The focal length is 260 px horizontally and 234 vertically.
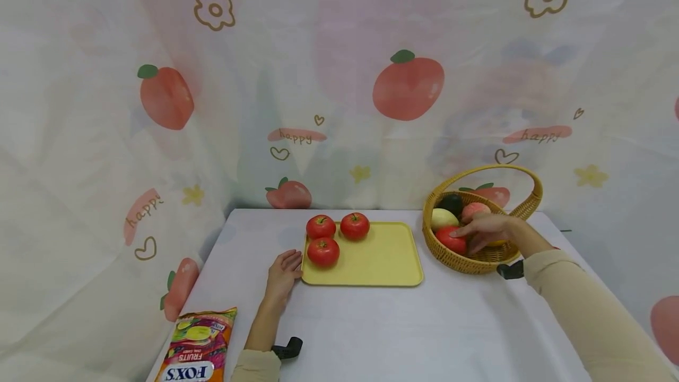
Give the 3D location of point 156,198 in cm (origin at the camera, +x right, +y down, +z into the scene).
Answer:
(-35.1, 1.6, 52.6)

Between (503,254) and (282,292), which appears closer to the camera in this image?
(282,292)

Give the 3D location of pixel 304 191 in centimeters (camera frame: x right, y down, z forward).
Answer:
(-7.4, -0.2, 83.2)

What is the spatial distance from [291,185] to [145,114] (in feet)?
1.376

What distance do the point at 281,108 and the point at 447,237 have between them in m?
0.541

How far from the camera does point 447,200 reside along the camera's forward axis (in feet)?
2.414

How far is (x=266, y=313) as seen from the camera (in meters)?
0.509

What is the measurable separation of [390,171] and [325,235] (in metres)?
0.271

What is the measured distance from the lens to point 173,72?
1.951 ft

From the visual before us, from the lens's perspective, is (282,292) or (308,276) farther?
(308,276)

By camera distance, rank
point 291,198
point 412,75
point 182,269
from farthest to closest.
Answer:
point 291,198
point 182,269
point 412,75

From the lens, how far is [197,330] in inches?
21.22

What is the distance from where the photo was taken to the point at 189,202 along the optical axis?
0.679 meters

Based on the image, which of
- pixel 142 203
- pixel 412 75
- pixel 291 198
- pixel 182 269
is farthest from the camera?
pixel 291 198

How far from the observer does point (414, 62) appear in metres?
0.526

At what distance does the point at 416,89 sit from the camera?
56.8 centimetres

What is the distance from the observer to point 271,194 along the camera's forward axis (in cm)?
82.7

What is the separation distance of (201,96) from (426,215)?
644mm

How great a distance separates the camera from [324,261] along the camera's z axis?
623mm

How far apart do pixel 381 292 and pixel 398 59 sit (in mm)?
574

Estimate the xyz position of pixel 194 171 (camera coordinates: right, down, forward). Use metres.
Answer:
(-0.358, -0.058, 0.690)

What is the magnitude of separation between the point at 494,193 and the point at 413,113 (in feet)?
1.287
